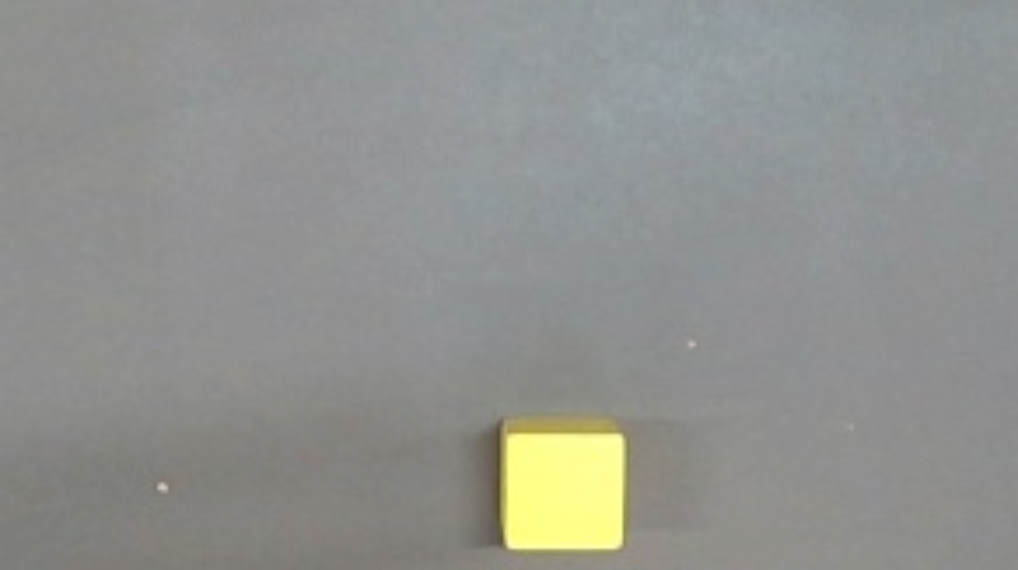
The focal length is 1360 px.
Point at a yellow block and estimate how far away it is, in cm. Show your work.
Position in the image: (557, 456)
Opposite edges: (563, 417), (563, 550)
Size in pixels = 550 - 417 = 133 px
Real size ~ 5.7 cm
Distance = focal length * real size / size in pixels = 1360 * 5.7 / 133 = 58.3 cm
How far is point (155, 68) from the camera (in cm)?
58.8
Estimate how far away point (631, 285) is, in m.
0.60
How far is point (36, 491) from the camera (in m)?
0.61
